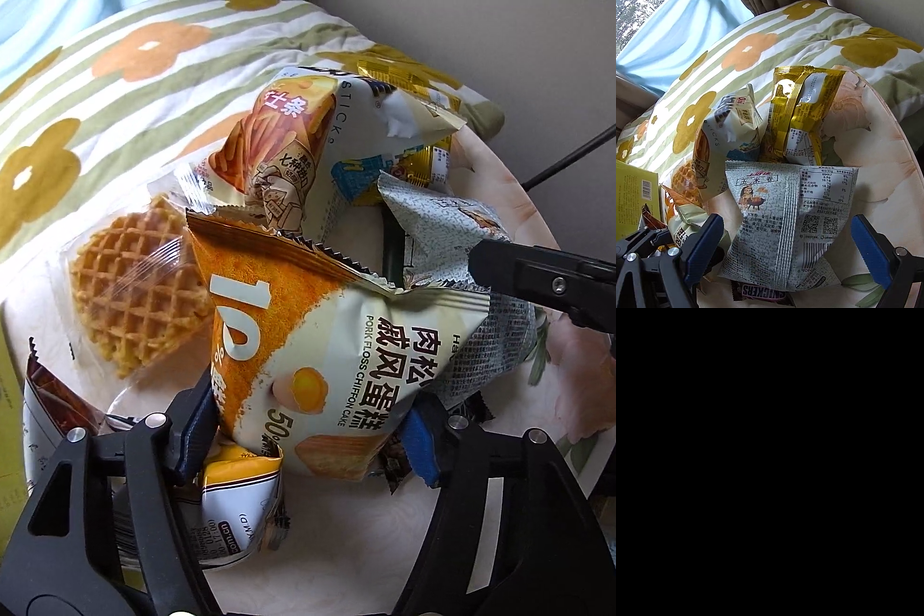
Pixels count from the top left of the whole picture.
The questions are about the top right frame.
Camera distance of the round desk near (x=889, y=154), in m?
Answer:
I'd estimate 0.130 metres.
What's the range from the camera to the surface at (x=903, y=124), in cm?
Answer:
It's roughly 30.2 centimetres from the lens.
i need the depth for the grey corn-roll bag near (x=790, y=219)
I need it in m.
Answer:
That's 0.103 metres.
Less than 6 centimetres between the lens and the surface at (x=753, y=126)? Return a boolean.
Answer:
False
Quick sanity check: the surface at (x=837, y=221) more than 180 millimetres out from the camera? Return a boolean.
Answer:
False
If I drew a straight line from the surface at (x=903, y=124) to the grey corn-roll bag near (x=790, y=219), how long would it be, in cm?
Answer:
~37.9 centimetres
